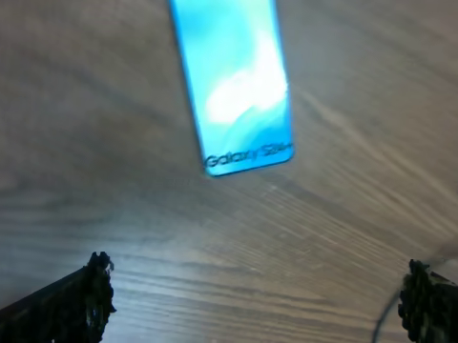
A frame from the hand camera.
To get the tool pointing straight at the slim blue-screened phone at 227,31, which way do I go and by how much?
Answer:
left 2.4 cm and up 6.5 cm
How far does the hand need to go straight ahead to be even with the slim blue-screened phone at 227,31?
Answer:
17.8 cm
